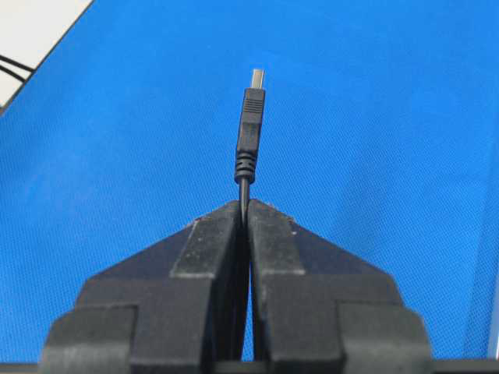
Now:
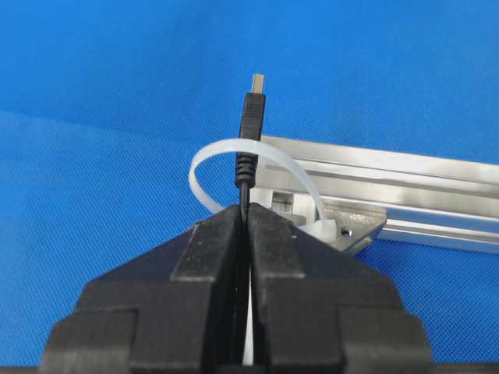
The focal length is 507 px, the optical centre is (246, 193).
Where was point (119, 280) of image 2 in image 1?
on the gripper
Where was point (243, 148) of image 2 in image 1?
moved
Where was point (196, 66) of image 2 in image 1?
[471, 14]
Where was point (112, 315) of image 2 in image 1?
on the gripper
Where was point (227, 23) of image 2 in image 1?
out of view
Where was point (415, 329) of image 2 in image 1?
on the gripper
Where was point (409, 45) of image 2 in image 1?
out of view
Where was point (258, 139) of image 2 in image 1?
moved
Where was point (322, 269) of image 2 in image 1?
on the gripper
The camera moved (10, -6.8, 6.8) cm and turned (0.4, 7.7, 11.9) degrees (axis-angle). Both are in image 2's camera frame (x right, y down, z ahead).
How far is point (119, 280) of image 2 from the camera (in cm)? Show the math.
In image 1: it moves with the camera, so can't triangulate
Depth ≈ 9.5 cm
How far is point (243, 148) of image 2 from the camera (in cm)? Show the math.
In image 1: it moved, so can't triangulate
Depth ≈ 14.5 cm
